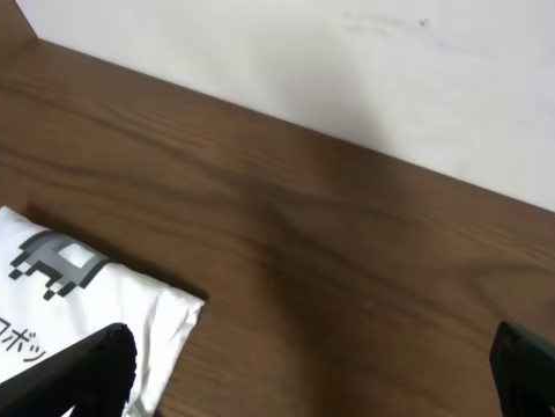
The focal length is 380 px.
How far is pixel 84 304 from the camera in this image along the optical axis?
305mm

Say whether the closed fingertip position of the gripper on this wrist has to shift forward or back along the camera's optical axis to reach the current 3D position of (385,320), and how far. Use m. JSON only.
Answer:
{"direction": "forward", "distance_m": 0.219}

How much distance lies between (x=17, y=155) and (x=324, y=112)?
1.033 ft

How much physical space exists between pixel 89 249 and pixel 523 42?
0.378 metres

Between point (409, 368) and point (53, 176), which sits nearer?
point (409, 368)

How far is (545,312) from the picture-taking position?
32.4cm

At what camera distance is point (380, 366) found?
297 mm

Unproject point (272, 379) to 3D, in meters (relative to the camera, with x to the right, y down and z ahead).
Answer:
(-0.004, 0.132, 0.290)

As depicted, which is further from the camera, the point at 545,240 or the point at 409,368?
the point at 545,240

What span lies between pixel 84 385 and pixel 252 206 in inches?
11.57

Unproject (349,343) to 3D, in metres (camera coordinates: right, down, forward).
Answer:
(0.061, 0.112, 0.308)

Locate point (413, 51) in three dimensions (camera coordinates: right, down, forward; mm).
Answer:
(112, -129, 299)

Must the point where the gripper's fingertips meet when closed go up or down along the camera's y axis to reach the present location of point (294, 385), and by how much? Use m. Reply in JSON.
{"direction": "down", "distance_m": 0.102}

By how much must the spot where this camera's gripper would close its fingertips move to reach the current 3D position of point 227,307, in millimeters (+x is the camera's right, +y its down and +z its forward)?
(-48, 49, 223)

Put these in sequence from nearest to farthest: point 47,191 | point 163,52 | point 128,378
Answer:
1. point 128,378
2. point 47,191
3. point 163,52

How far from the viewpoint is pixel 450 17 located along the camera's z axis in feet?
0.872

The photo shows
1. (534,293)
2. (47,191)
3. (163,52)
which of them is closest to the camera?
(534,293)

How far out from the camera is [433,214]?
36.4 cm

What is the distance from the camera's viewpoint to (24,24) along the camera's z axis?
0.474m

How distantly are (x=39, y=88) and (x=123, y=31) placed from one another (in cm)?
11.7

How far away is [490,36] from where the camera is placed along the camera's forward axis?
264mm

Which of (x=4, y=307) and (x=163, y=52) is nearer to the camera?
(x=4, y=307)

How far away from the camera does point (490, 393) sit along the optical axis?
0.952 ft

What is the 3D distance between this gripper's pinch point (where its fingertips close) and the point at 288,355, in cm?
22.2

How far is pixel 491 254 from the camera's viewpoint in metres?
0.348

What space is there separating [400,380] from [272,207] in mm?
188

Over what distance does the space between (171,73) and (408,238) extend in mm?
324
